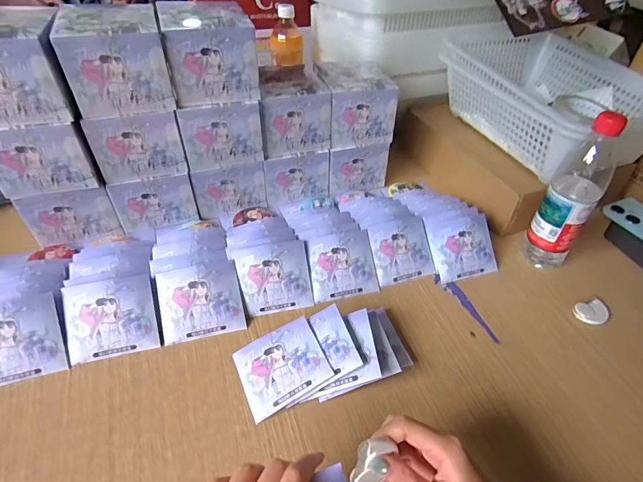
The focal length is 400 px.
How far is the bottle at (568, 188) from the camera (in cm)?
55.0
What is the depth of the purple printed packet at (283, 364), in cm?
44.6
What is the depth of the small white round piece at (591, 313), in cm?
54.7
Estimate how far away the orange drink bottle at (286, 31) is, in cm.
78.4
